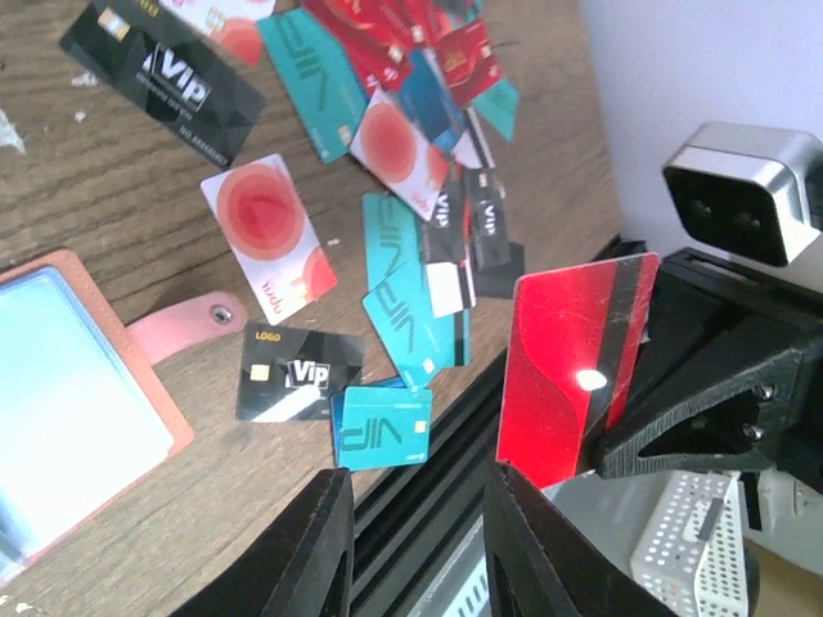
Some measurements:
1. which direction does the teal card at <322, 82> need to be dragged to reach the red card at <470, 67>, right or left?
Right.
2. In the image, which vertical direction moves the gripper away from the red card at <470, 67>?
Down.
